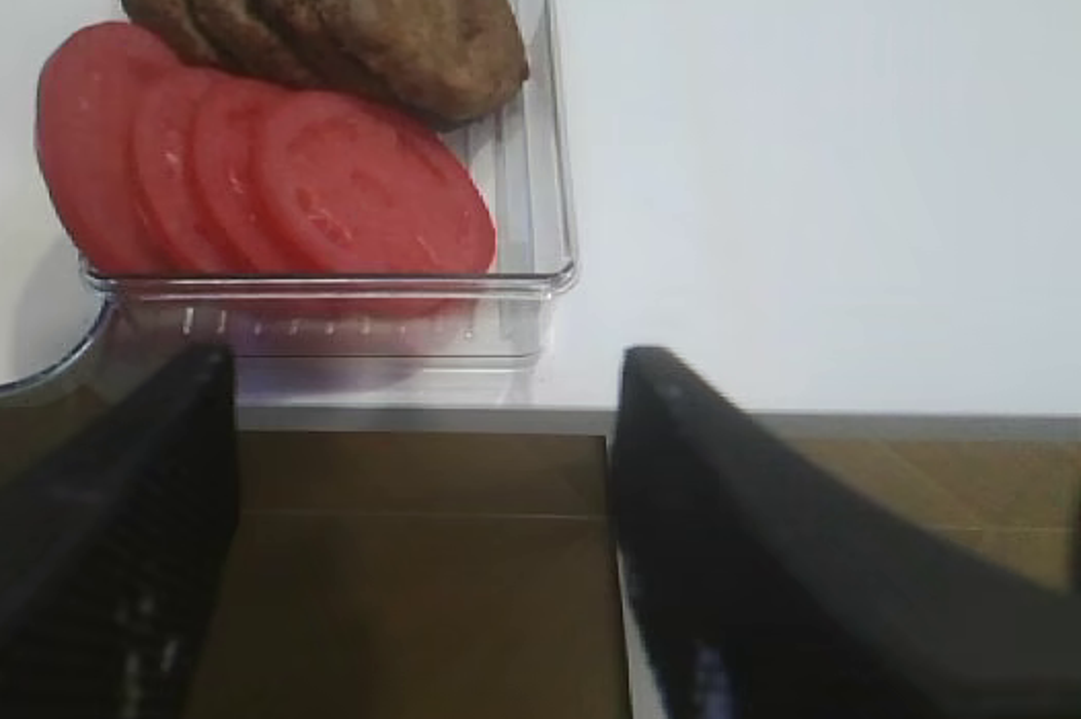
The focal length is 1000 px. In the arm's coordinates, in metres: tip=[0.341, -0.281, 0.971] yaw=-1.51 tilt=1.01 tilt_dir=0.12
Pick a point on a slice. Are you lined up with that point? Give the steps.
Slice: at (97, 74)
Spot straight below the gripper: (478, 684)
Gap right in the picture ≈ -0.097 m
Gap up in the picture ≈ 0.141 m
Picture right, in the arm's axes = (cos(yaw), sin(yaw)) = (cos(-1.51), sin(-1.51)) = (0.061, -0.998)
Picture up, in the arm's axes = (-sin(yaw), cos(yaw)) = (0.998, 0.061)
Move = gap right × picture right + gap up × picture up = -0.097 × (0.061, -0.998) + 0.141 × (0.998, 0.061) = (0.135, 0.105) m
Target = tip + move = (0.341, -0.281) + (0.135, 0.105) = (0.476, -0.176) m
Distance to move = √(0.135² + 0.105²) = 0.171 m
Lined up (within 0.02 m)? 0.171 ≥ 0.02, so no
